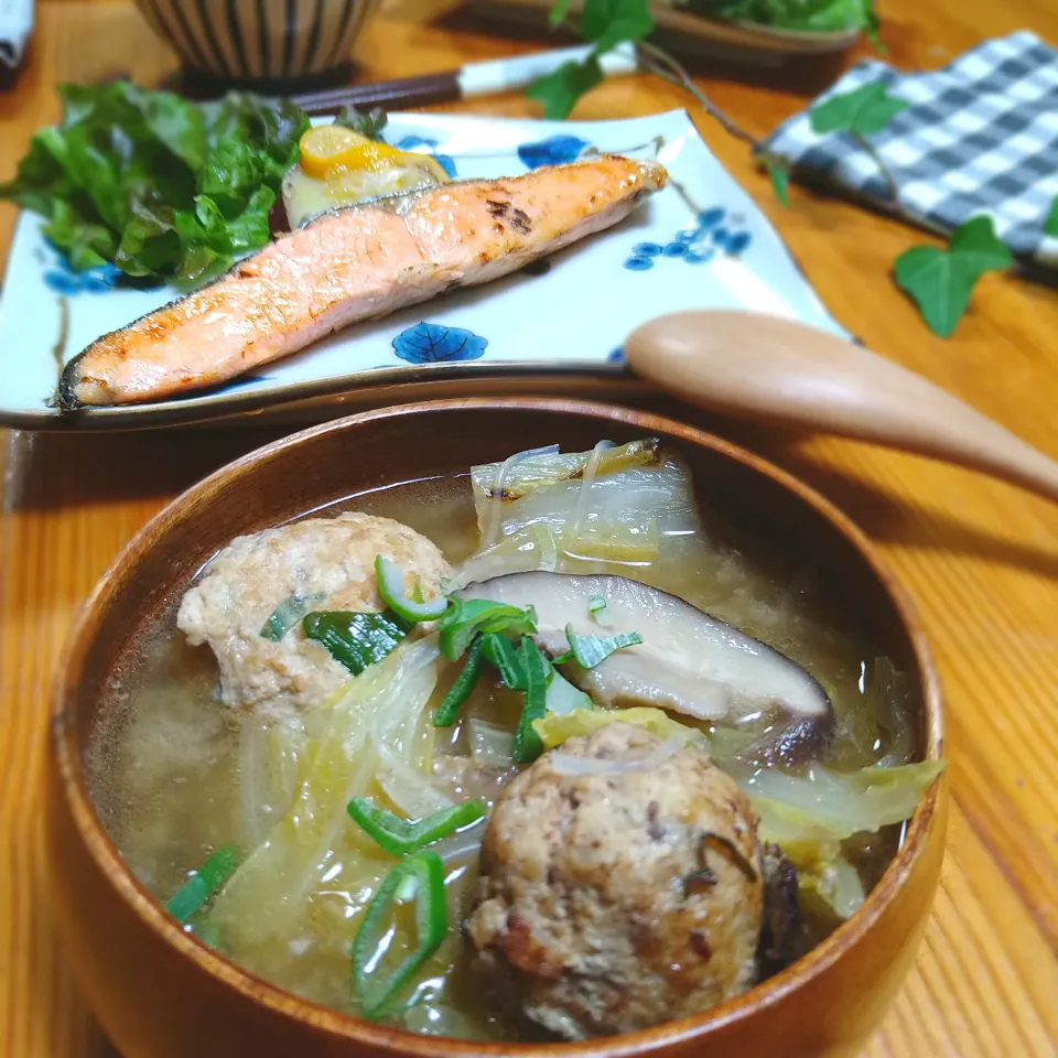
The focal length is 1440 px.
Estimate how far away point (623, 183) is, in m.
0.375
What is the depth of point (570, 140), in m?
0.413
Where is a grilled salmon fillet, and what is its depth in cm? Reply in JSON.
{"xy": [354, 274], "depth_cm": 33.8}
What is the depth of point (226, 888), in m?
0.225
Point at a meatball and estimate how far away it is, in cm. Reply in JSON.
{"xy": [618, 889], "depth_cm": 20.8}
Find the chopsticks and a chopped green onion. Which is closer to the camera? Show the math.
Chopsticks: pixel (463, 81), depth ~ 44.5 cm
Chopped green onion: pixel (381, 926), depth ~ 22.1 cm
Depths: 22.1 < 44.5
Closer: chopped green onion
